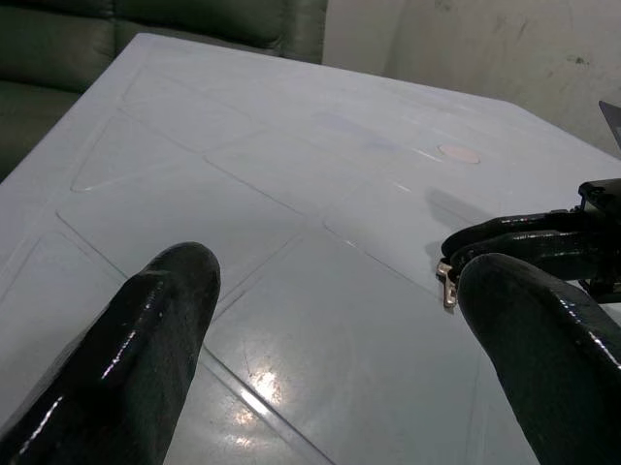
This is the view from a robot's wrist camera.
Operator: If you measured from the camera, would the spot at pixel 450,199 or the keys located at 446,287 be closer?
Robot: The keys located at 446,287 is the nearer one.
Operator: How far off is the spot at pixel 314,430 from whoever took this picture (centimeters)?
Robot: I'd say 13.4cm.
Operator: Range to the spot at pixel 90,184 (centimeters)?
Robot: The camera is 23.0cm from the spot at pixel 90,184.
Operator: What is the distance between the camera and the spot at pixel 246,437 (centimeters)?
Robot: The depth is 12.6cm.
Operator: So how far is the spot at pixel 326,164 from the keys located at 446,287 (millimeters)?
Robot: I get 159mm.
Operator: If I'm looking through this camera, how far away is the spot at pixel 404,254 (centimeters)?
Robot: Looks like 23.8cm.
